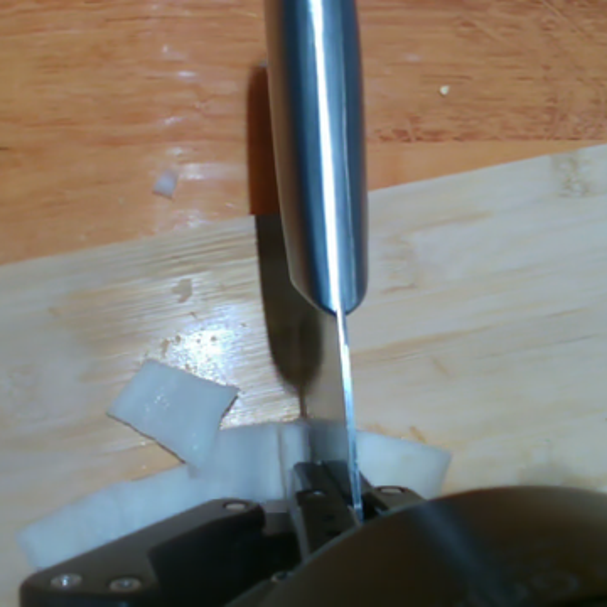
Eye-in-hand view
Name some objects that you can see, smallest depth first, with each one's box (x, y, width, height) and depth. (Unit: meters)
1. white food slice: [17, 465, 192, 105]; 0.250 m
2. white food slice: [278, 422, 32, 74]; 0.252 m
3. white food slice: [191, 423, 94, 78]; 0.253 m
4. white food slice: [357, 432, 95, 67]; 0.253 m
5. white food slice: [108, 361, 130, 106]; 0.256 m
6. white food slice: [152, 169, 27, 30]; 0.284 m

